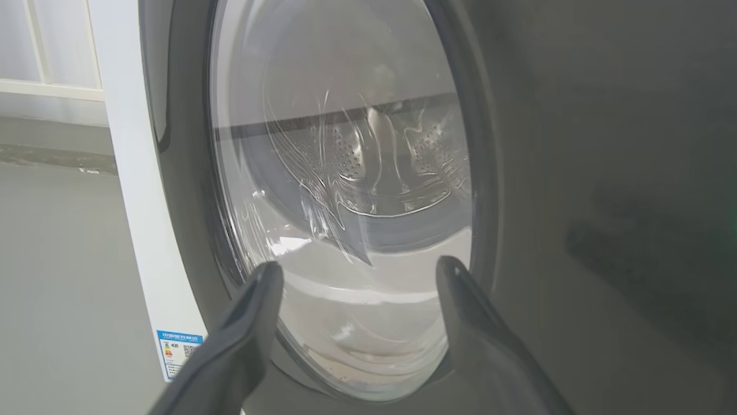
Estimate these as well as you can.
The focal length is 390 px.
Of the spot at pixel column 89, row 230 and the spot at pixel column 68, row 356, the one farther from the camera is the spot at pixel column 89, row 230.
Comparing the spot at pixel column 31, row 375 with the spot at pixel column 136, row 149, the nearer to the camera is the spot at pixel column 136, row 149.
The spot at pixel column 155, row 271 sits 48.6 centimetres from the camera.
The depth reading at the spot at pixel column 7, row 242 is 83.9 centimetres.
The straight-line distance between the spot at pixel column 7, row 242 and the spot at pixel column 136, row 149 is 70.2 centimetres.
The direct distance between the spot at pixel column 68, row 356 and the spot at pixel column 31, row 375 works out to 5.1 centimetres.
